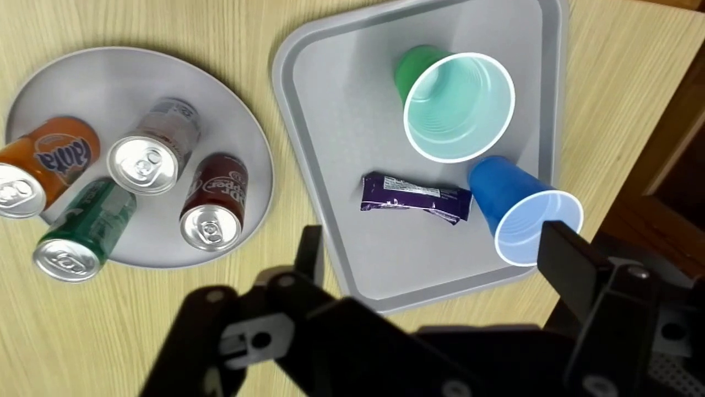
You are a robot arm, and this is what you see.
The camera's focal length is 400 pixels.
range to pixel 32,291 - 50.8 cm
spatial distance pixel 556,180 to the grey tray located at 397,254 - 22.5 cm
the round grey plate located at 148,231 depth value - 48.0 cm
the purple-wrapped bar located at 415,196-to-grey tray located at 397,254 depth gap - 8.1 cm
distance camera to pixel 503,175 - 44.9 cm
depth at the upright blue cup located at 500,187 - 43.6 cm
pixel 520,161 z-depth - 50.2 cm
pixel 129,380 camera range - 61.5 cm
